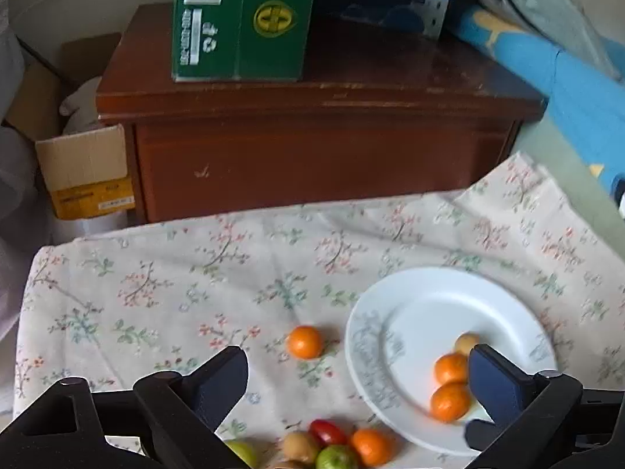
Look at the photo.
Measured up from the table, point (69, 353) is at 0 mm.
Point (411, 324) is 0 mm above the table.
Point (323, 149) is 81 mm above the table.
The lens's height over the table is 328 mm.
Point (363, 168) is 54 mm above the table.
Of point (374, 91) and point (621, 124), point (374, 91) is lower.
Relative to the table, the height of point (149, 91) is 164 mm.
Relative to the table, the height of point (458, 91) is 160 mm.
